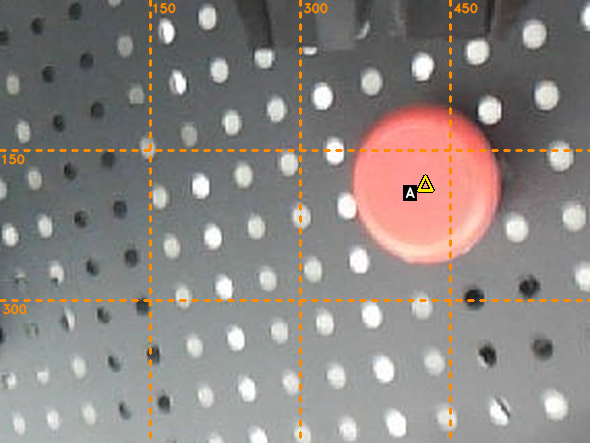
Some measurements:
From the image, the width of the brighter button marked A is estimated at 3.8 cm.
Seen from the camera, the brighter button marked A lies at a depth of 25.0 cm.
